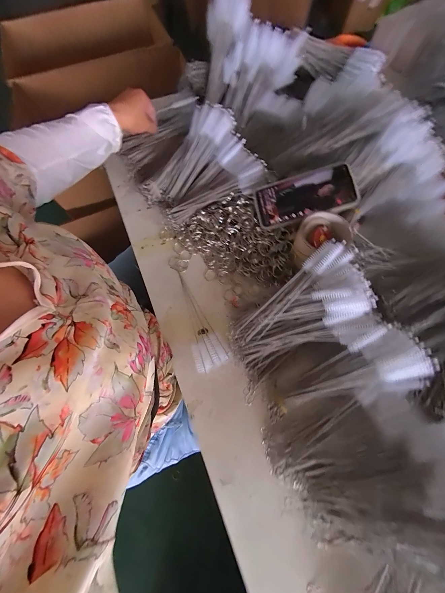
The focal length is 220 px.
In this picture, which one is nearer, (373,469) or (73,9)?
(373,469)

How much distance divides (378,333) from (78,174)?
0.555 meters

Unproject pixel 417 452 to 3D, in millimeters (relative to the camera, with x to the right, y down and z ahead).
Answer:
(231, 185, 264)

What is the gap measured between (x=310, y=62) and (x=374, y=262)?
471mm

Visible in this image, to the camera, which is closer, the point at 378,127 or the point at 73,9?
the point at 378,127

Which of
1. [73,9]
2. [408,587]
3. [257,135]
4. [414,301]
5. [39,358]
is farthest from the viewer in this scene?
[73,9]

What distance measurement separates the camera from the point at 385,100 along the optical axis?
356 millimetres

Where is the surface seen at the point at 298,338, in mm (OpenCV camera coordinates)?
(110, 61, 325)

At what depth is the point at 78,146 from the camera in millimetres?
375

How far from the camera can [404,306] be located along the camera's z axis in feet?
1.135

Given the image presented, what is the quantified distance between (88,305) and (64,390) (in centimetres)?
8.3

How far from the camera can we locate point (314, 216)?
371mm

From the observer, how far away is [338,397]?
31.9 centimetres

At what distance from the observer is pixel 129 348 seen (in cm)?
22.7

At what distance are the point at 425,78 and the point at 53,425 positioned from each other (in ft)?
2.981

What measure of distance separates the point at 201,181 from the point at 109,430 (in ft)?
1.440

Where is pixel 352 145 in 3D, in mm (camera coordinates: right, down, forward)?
(220, -257, 378)

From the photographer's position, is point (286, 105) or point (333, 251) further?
point (286, 105)

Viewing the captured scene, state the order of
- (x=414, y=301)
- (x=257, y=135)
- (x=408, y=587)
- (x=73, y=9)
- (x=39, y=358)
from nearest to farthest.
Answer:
(x=39, y=358) < (x=408, y=587) < (x=414, y=301) < (x=257, y=135) < (x=73, y=9)

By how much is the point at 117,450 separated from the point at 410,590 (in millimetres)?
358

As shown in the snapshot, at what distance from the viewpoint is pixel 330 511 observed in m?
0.271

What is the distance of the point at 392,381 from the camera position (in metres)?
0.281

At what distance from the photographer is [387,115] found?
0.349 m
